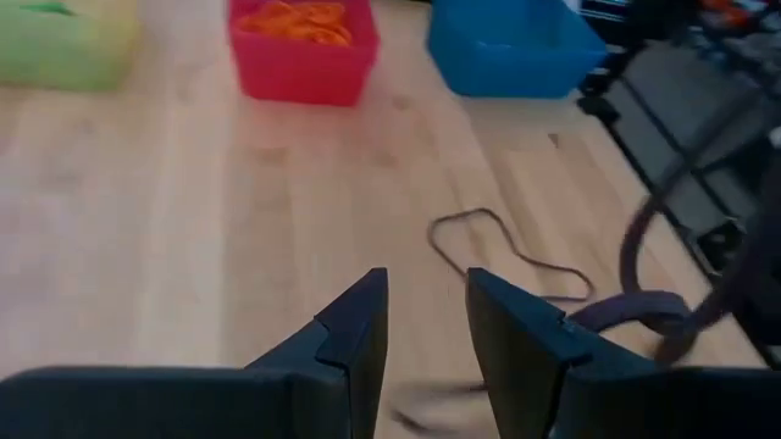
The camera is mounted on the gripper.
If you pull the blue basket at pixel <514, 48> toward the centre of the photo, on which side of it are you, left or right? left
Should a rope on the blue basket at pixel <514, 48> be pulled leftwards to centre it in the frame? yes
